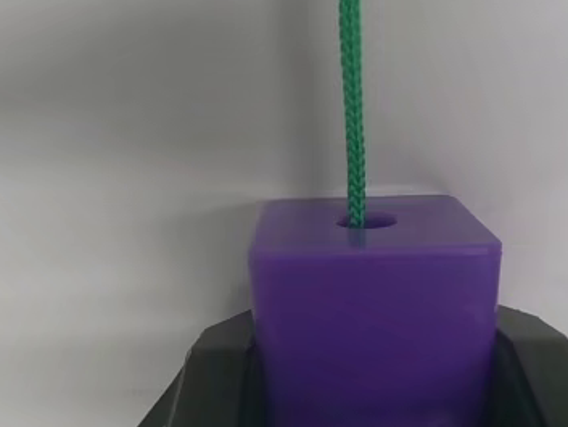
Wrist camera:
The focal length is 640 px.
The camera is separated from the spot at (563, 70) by 9.6 centimeters.
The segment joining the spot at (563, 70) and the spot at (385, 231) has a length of 4.2 centimeters.
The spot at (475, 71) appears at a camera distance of 9.8 centimeters.
